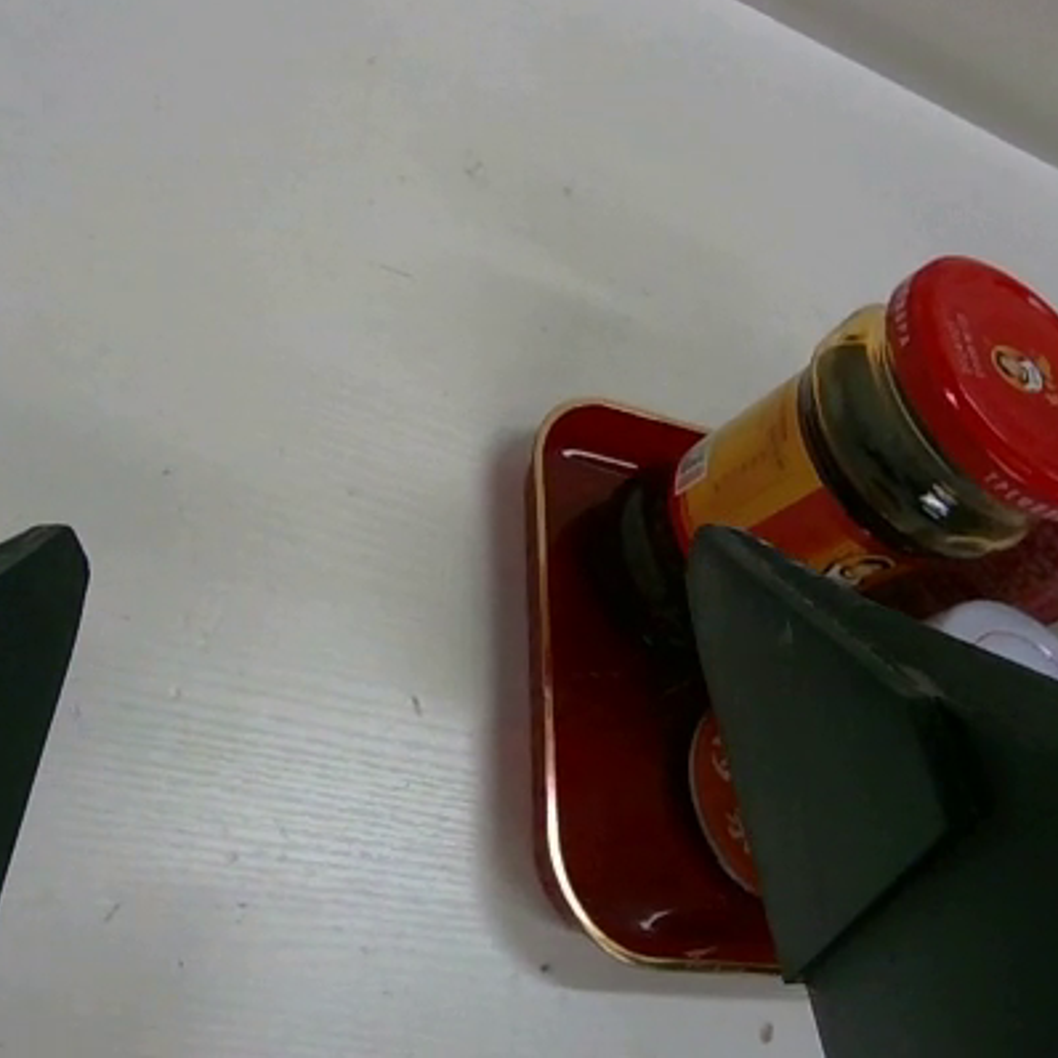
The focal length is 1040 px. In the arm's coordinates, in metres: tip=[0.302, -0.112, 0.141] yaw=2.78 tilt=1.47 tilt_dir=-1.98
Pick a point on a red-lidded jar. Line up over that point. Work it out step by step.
Red-lidded jar: at (950, 421)
Spot straight below the gripper: (156, 771)
Gap right in the picture ≈ 0.127 m
Gap up in the picture ≈ 0.053 m
Picture right, in the arm's axes = (cos(yaw), sin(yaw)) = (cos(2.78), sin(2.78)) = (-0.935, 0.354)
Picture up, in the arm's axes = (-sin(yaw), cos(yaw)) = (-0.354, -0.935)
Move = gap right × picture right + gap up × picture up = 0.127 × (-0.935, 0.354) + 0.053 × (-0.354, -0.935) = (-0.138, -0.005) m
Goal = tip + move = (0.302, -0.112) + (-0.138, -0.005) = (0.164, -0.117) m
Length of the move = √((-0.138)² + (-0.005)²) = 0.138 m
Lined up to begin with (within 0.02 m)? 0.138 ≥ 0.02, so no
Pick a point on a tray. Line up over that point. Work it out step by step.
Tray: at (631, 870)
Spot straight below the gripper: (156, 771)
Gap right in the picture ≈ 0.132 m
Gap up in the picture ≈ -0.013 m
Picture right, in the arm's axes = (cos(yaw), sin(yaw)) = (cos(2.78), sin(2.78)) = (-0.935, 0.354)
Picture up, in the arm's axes = (-sin(yaw), cos(yaw)) = (-0.354, -0.935)
Move = gap right × picture right + gap up × picture up = 0.132 × (-0.935, 0.354) + (-0.013) × (-0.354, -0.935) = (-0.119, 0.059) m
Goal = tip + move = (0.302, -0.112) + (-0.119, 0.059) = (0.183, -0.053) m
Length of the move = √((-0.119)² + 0.059²) = 0.133 m
Lined up to begin with (within 0.02 m)? 0.133 ≥ 0.02, so no
